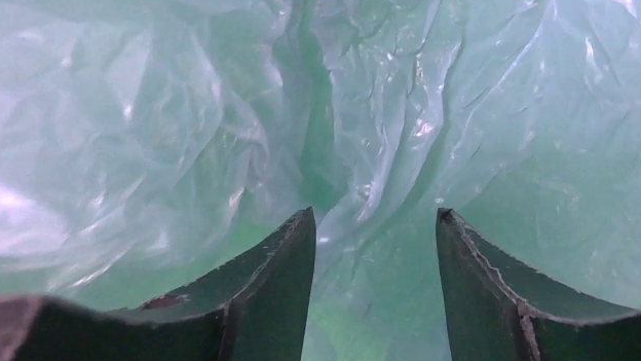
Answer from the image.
> Would the hand remain short of the crinkled trash bag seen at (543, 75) following a 4 in forward move along its axis?
No
> Which direction, left or right, aligns the end effector with the crinkled trash bag? Use a full sentence.
Relative to the gripper, the crinkled trash bag is on the right.
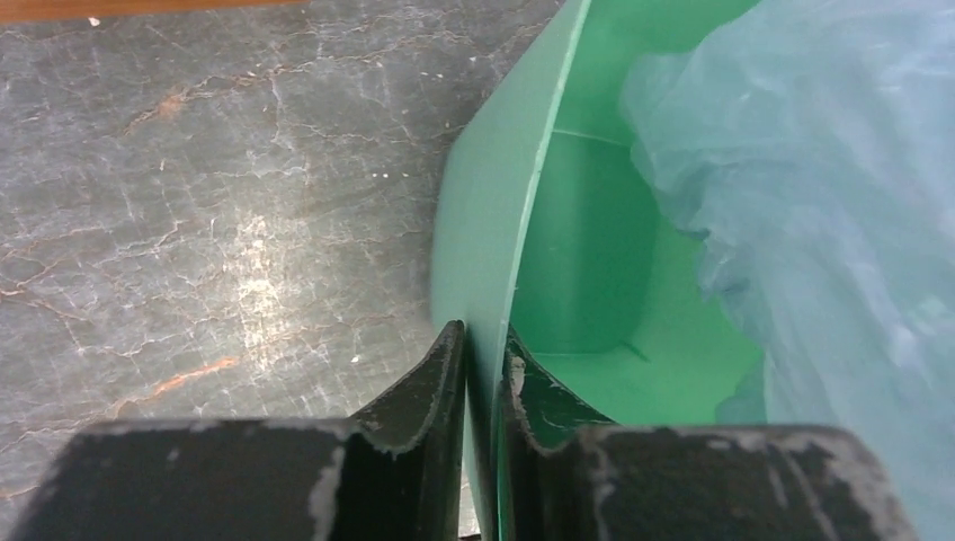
> Would the hand remain short of the trash bin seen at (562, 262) following a 10 in forward move along its axis?
No
> Which direction, left or right, aligns the end effector with the trash bin? Use a full sentence.
Relative to the gripper, the trash bin is on the right.
